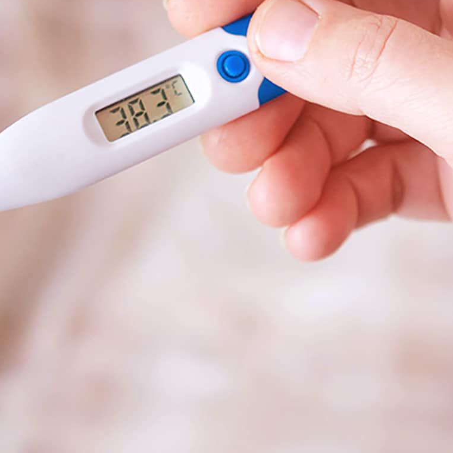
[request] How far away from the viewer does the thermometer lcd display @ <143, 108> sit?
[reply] 0.278 meters
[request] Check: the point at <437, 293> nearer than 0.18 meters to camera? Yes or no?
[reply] no
